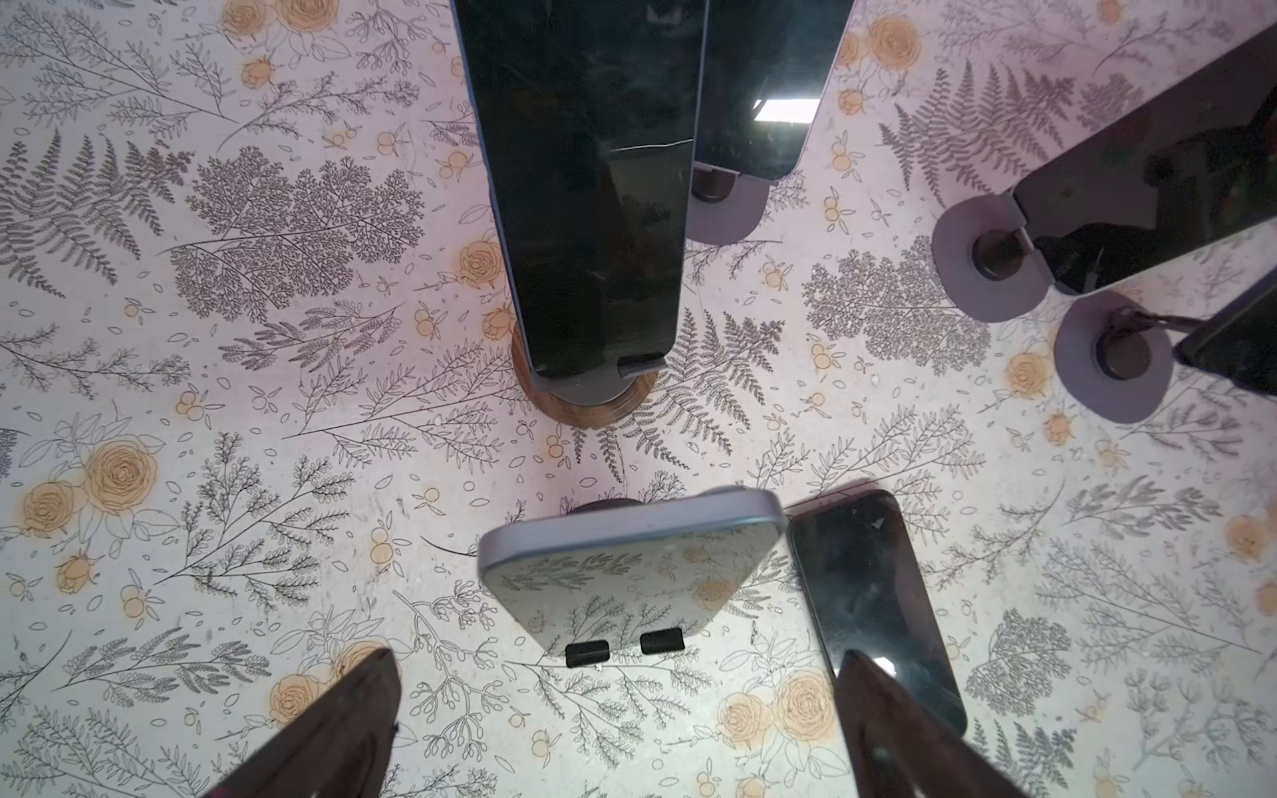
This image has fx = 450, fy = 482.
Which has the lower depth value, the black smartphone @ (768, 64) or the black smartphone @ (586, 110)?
The black smartphone @ (586, 110).
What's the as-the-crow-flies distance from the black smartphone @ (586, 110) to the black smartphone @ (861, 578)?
Approximately 27.5 cm.
